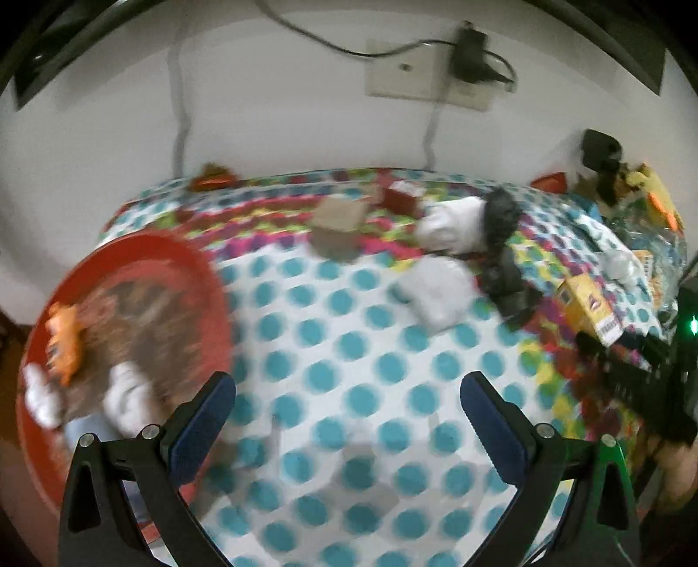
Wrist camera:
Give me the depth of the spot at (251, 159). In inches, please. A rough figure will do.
The distance between the lens and the spot at (251, 159) is 13 in.
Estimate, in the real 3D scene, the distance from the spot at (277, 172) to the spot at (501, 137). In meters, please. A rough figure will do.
The segment joining the spot at (277, 172) and the spot at (501, 137) has a length of 0.35 m.
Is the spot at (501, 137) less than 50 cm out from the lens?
yes
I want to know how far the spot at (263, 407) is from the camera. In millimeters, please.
The spot at (263, 407) sits 178 mm from the camera.
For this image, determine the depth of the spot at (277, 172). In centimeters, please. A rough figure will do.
The spot at (277, 172) appears at a camera distance of 36 cm.
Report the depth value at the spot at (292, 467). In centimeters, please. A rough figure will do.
Relative to the camera, the spot at (292, 467) sits at a depth of 15 cm.
